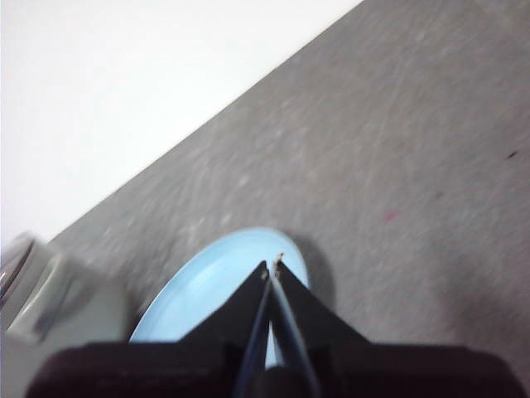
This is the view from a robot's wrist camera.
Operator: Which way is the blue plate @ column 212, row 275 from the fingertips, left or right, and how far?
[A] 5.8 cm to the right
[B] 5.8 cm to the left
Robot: B
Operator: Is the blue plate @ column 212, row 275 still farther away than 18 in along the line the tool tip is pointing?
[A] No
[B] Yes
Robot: A
